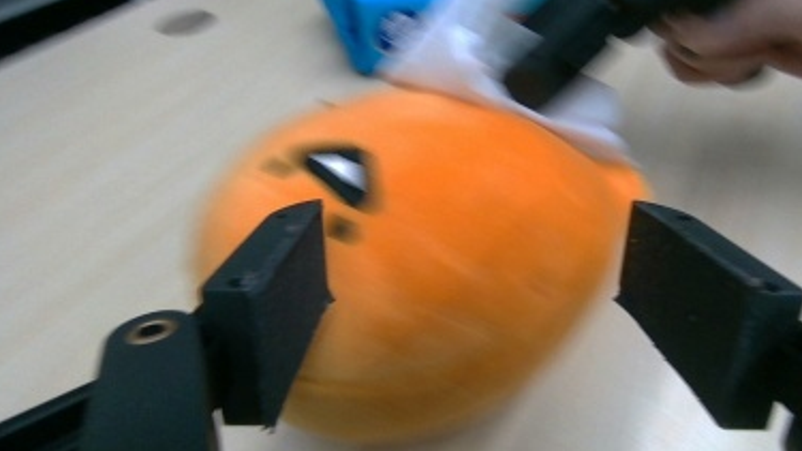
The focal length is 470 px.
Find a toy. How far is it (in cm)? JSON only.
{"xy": [441, 263], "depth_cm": 11.7}
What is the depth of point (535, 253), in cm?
12.3
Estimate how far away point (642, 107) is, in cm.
29.4
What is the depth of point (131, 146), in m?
0.299
